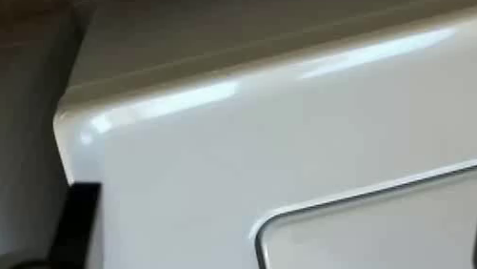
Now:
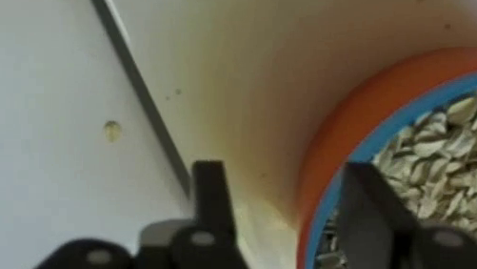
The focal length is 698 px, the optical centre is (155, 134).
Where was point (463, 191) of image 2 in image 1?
out of view
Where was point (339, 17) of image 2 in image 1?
out of view
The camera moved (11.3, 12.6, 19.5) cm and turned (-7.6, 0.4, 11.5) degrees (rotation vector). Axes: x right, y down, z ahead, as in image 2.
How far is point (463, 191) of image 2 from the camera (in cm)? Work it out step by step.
Same point in image 1: out of view, so can't triangulate
Depth by eye ~ 23.3 cm
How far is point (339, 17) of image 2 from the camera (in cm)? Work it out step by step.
Same point in image 1: out of view, so can't triangulate
Depth by eye ~ 22.1 cm
